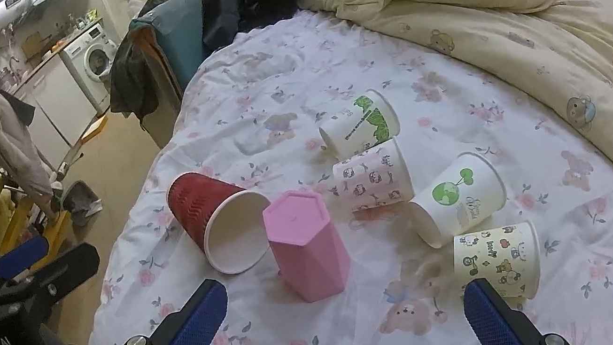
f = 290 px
If a scanner read the photo column by column starting from the right, which would it reach first: the pink hexagonal cup near (308, 248) or the cartoon-print cup near (467, 193)? Answer in JSON.
=> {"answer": "the cartoon-print cup"}
Sliding the camera sideways to get the cartoon-print cup near (467, 193) out of the shot quickest, which way should it move, left or right? Answer in JSON.
=> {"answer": "left"}
With y measured downward from the top of the image, whose center has the higher y number, the cartoon-print cup near (467, 193) or the pink hexagonal cup near (308, 248)? Answer in JSON.
=> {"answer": "the pink hexagonal cup"}
